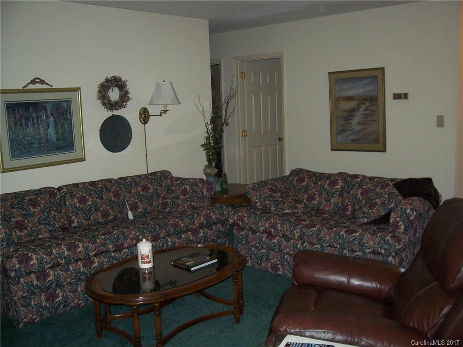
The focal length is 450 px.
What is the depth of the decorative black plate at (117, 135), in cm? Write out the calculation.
Edge pixels: (115, 114), (115, 153)
Actual span ≈ 38.8 cm
Apparent span = 153 - 114 = 39 px
Distance from the camera = focal length * actual span / apparent span = 450 * 38.8 / 39 = 447.7 cm
